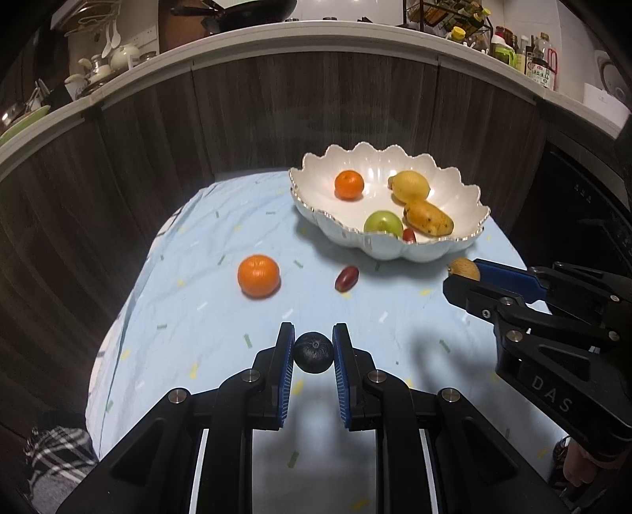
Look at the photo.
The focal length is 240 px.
**Question:** depth from camera for the white scalloped bowl at (316,166)
**Answer:** 37 centimetres

**Question:** Figure out whether the small dark round fruit at (313,353) or the mango at (429,218) is nearer the camera.
**Answer:** the small dark round fruit

**Question:** Camera-wise, the dark wood-panelled counter at (277,111) or the green apple at (382,222), which is closer?
**Answer:** the green apple

**Question:** Checking: how far is the lemon at (411,186) from my camera right now?
**Answer:** 33 centimetres

**Question:** The light blue patterned cloth at (221,316) is how far from the camera?
**Answer:** 24 centimetres

